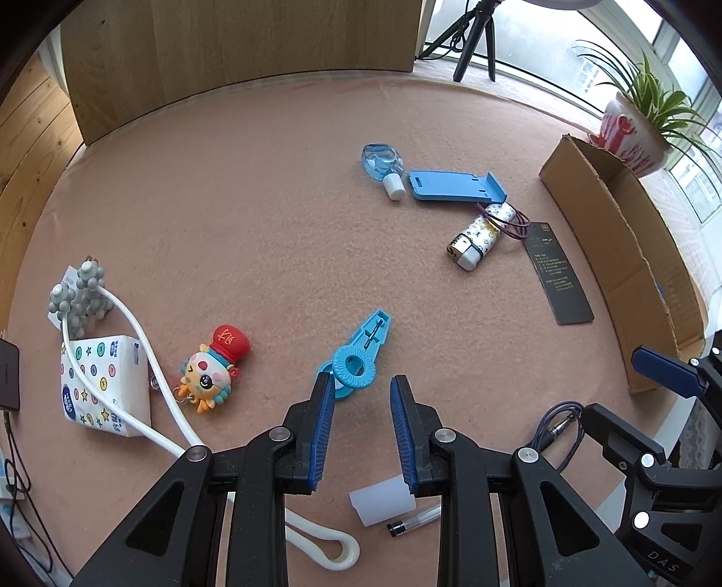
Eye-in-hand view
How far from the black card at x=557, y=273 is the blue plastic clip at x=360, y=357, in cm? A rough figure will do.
18 centimetres

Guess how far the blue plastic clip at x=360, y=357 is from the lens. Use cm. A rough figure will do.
12 centimetres

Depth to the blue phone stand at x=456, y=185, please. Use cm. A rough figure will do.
19 centimetres

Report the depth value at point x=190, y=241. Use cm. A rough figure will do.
16 centimetres

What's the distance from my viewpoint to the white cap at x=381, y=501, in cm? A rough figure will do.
11 centimetres

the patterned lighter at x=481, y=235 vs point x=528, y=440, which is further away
The patterned lighter at x=481, y=235

